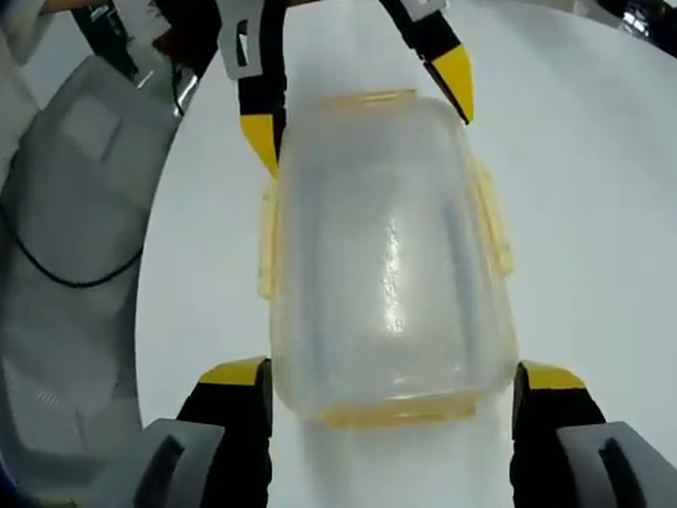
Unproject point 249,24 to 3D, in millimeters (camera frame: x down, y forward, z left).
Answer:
(-119, 113, 54)

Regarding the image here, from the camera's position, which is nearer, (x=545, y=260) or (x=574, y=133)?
(x=545, y=260)

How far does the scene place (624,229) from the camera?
16.4cm

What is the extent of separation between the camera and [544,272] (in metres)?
0.173

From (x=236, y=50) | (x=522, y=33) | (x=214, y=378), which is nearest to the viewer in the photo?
(x=214, y=378)

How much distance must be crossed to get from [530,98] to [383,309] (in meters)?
0.277

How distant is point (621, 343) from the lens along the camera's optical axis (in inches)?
5.43

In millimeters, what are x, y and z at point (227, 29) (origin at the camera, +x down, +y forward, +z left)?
(-120, 116, 68)

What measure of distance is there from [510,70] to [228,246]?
0.354 metres

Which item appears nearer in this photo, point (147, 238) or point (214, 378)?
point (214, 378)

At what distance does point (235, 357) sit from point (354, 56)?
0.333 meters

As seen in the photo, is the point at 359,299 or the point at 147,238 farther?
the point at 147,238

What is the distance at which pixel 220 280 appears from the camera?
21.9 cm

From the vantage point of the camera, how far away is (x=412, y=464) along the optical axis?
0.494ft

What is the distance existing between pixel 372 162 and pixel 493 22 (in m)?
0.370

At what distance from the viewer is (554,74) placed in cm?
23.6

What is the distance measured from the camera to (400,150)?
18.1 centimetres

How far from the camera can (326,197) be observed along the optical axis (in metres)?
0.185

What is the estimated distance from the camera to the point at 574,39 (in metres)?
0.262

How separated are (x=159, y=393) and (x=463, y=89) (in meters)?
0.315

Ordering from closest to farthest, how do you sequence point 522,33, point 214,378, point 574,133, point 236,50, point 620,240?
point 214,378
point 236,50
point 620,240
point 574,133
point 522,33

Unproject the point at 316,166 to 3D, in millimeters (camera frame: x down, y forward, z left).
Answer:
(-58, 190, 16)

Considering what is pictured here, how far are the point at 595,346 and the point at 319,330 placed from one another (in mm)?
200
